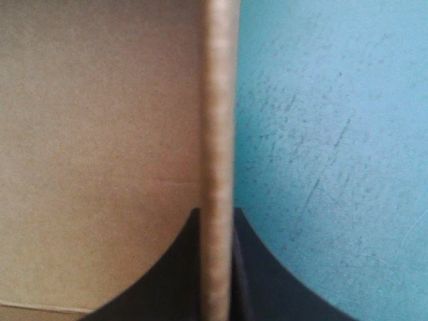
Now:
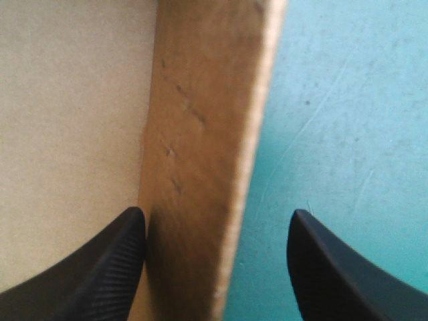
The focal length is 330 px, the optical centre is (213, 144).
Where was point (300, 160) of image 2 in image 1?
out of view
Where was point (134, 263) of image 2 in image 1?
on the gripper
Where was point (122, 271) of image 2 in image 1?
on the gripper
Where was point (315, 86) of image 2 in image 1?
out of view
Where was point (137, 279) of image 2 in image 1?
on the gripper
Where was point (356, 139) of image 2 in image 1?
out of view
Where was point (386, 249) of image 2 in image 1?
out of view
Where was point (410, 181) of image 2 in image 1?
out of view
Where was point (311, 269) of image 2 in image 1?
on the gripper
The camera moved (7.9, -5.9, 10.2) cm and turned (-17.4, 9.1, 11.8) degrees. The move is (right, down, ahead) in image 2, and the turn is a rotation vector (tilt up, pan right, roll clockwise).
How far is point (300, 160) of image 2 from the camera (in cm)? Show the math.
Match in image 1: out of view, so can't triangulate
Depth by eye ≈ 17.1 cm
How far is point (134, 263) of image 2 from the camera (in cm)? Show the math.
Match in image 1: it moves with the camera, so can't triangulate
Depth by eye ≈ 10.7 cm
